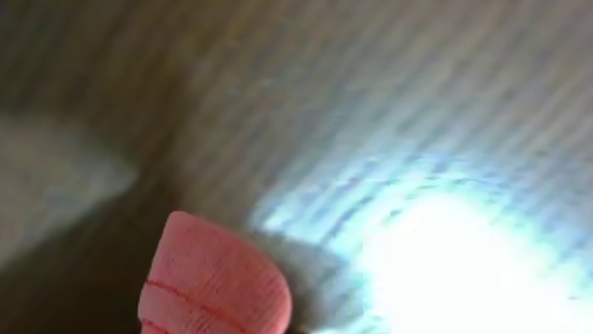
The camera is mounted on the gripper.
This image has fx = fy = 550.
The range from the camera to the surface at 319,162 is 111 mm.
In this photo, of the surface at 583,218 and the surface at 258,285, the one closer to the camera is the surface at 258,285.
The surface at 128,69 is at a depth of 101 mm.
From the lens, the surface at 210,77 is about 103 mm away.
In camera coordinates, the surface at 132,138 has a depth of 106 mm.
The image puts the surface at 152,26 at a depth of 99 mm.
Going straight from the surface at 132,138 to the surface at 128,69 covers 14 mm.
